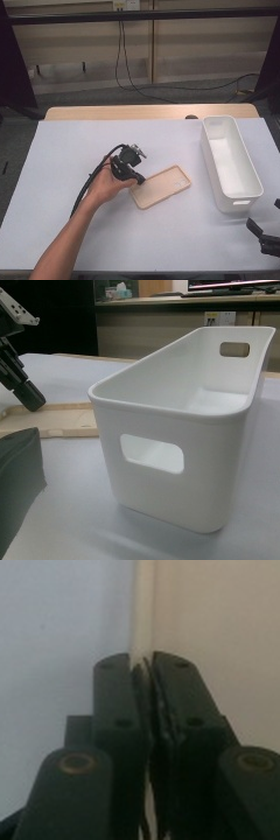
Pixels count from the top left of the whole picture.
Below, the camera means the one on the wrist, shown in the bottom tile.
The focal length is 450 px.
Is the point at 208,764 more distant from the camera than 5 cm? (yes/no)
Yes.

